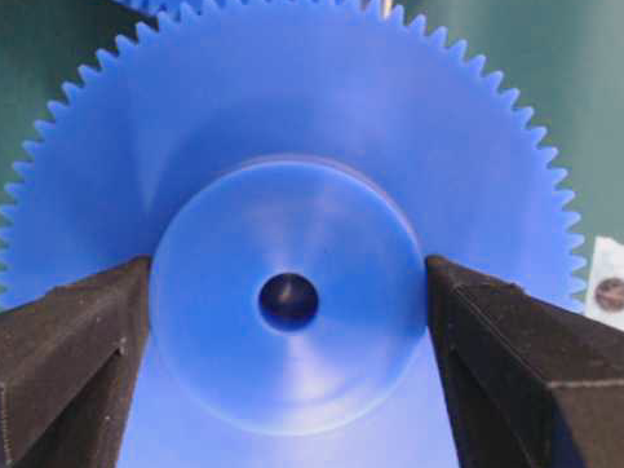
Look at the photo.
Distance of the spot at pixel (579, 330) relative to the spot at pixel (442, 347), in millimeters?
43 millimeters
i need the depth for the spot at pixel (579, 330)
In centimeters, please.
11.5 centimeters
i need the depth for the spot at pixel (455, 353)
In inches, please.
5.7 inches
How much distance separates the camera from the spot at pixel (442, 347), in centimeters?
15.5 centimeters
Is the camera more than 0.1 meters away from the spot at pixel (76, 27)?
Yep
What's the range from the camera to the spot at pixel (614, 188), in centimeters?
26.5 centimeters
